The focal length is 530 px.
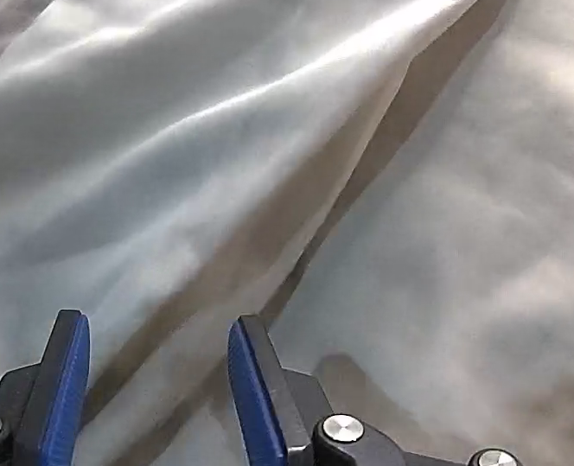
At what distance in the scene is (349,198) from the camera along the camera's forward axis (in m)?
0.175

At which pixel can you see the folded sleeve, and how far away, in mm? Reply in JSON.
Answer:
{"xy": [189, 71], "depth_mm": 177}

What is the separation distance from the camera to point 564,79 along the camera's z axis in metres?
0.164

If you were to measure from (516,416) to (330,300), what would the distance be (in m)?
0.069

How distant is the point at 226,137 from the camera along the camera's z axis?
160 mm

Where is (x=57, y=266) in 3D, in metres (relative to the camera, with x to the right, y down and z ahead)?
(-0.073, 0.012, 0.160)

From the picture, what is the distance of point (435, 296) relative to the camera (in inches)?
6.05

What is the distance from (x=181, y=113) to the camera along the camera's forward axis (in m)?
0.173

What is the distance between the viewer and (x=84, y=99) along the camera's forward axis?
0.173 meters

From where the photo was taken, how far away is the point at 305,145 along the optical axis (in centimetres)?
15.3

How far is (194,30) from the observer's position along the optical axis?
0.177 m

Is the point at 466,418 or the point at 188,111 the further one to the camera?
the point at 188,111

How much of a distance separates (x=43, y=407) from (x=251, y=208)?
8.5 centimetres

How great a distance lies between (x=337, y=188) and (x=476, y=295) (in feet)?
0.177

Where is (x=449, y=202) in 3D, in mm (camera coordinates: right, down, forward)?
(52, -8, 162)

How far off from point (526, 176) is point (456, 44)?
56mm

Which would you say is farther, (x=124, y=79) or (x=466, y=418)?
(x=124, y=79)
